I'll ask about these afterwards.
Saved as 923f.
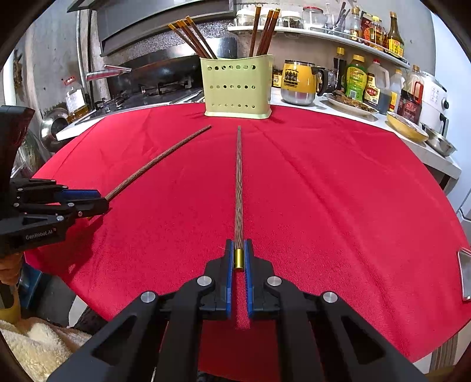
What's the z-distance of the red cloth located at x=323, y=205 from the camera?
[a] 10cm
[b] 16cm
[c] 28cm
[b]

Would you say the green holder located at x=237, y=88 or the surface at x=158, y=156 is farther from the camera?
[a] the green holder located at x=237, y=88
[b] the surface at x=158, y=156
[a]

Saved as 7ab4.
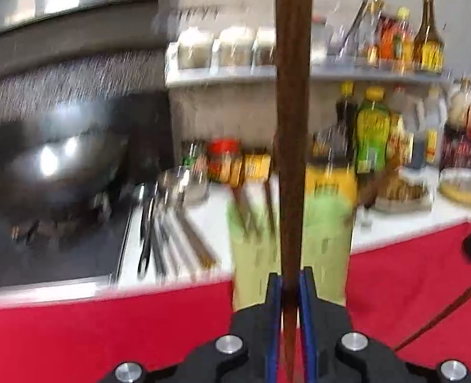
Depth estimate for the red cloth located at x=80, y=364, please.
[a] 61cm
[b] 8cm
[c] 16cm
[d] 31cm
[d]

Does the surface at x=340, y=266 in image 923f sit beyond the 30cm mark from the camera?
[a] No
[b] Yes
[a]

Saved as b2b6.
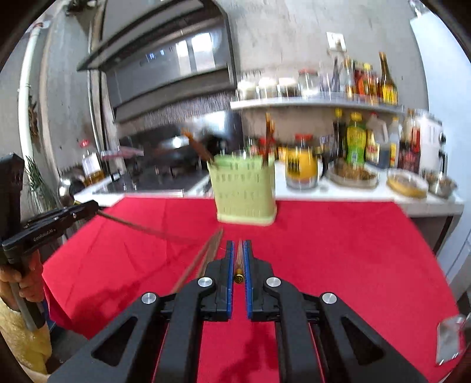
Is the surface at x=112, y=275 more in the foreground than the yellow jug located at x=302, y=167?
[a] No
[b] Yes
[b]

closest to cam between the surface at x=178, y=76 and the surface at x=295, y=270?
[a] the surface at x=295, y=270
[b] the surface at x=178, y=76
[a]

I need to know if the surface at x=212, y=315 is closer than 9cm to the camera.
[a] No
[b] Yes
[b]

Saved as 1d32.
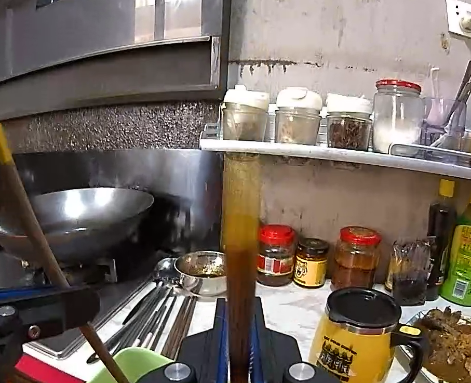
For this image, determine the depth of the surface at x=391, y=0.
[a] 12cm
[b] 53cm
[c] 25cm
[b]

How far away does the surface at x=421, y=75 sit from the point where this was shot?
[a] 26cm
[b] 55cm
[b]

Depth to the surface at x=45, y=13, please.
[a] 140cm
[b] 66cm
[b]

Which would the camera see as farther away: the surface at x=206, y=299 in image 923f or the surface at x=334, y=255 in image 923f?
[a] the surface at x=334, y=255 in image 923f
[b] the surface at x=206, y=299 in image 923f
[a]

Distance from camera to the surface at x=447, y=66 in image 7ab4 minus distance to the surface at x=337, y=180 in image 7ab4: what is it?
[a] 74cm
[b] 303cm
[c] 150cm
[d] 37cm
[d]

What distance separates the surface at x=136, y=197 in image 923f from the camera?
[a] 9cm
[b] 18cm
[b]

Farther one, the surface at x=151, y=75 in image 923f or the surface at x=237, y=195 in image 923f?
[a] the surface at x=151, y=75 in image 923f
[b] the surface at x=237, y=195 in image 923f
[a]

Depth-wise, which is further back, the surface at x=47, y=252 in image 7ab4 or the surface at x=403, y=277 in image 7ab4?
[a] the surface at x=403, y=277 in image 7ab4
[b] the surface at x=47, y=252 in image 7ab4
[b]

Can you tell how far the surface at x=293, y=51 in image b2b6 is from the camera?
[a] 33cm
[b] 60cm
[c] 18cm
[b]

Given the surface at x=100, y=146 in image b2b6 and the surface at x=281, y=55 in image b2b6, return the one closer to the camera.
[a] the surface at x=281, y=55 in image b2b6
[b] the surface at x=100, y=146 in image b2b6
[a]

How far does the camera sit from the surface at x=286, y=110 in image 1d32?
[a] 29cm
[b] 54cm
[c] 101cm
[b]

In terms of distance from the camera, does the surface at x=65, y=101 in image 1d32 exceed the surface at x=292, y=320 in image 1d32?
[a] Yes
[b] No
[a]

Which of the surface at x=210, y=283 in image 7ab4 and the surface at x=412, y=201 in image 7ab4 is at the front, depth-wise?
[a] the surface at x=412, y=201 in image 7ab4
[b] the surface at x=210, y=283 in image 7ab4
[b]

